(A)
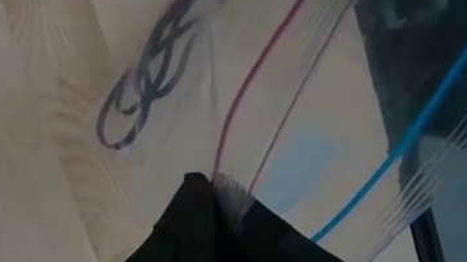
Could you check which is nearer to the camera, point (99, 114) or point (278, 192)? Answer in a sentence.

Measured from the camera, the closer of point (99, 114) and point (278, 192) is point (99, 114).

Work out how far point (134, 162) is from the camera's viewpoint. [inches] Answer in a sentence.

Relative to the camera, point (134, 162) sits at a depth of 9.0 inches.

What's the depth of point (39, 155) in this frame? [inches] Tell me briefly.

Point (39, 155) lies at roughly 8.1 inches from the camera.

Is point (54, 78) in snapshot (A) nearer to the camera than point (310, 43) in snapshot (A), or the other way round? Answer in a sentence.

Point (310, 43) in snapshot (A) and point (54, 78) in snapshot (A) differ in depth, and the closer of them is point (54, 78) in snapshot (A).

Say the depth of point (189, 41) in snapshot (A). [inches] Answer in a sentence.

The picture puts point (189, 41) in snapshot (A) at a depth of 9.3 inches.

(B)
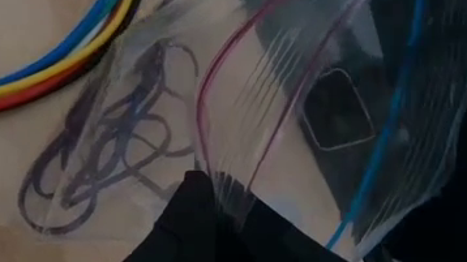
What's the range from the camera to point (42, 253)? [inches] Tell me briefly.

Point (42, 253) appears at a camera distance of 7.5 inches.

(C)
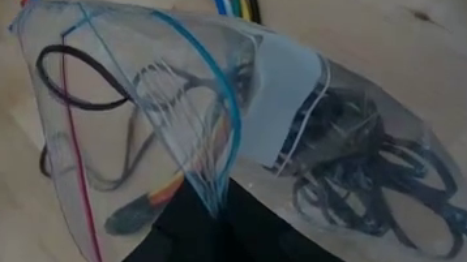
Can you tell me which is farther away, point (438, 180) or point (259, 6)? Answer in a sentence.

Looking at point (438, 180) and point (259, 6), the one further back is point (259, 6).

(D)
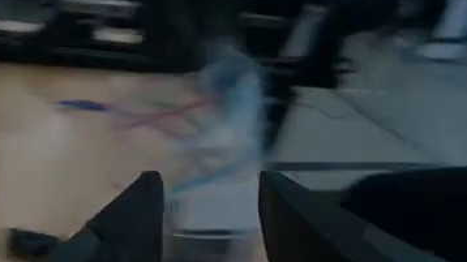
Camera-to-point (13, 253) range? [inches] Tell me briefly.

Point (13, 253) is at a depth of 10.1 inches.

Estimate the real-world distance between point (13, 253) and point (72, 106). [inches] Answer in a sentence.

The vector from point (13, 253) to point (72, 106) has a length of 9.1 inches.

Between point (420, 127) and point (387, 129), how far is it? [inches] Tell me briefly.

The straight-line distance between point (387, 129) and point (420, 127) is 11.2 inches.

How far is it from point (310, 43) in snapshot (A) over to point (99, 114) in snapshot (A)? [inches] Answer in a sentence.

Point (310, 43) in snapshot (A) and point (99, 114) in snapshot (A) sit about 5.4 inches from each other.

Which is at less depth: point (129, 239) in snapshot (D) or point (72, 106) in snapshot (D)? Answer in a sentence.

Between point (129, 239) in snapshot (D) and point (72, 106) in snapshot (D), the one closer to the camera is point (129, 239) in snapshot (D).

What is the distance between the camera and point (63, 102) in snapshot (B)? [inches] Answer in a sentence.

The estimated depth of point (63, 102) in snapshot (B) from the camera is 8.3 inches.

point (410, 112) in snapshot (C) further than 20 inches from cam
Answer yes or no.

no

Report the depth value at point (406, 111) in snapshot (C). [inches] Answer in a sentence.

From the lens, point (406, 111) in snapshot (C) is about 9.0 inches away.

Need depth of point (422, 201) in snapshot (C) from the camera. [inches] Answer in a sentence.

Measured from the camera, point (422, 201) in snapshot (C) is 8.5 inches away.

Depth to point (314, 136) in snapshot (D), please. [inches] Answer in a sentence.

Point (314, 136) in snapshot (D) appears at a camera distance of 90.6 inches.

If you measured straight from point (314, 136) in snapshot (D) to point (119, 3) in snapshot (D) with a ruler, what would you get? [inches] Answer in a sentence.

Point (314, 136) in snapshot (D) and point (119, 3) in snapshot (D) sit about 81.8 inches from each other.

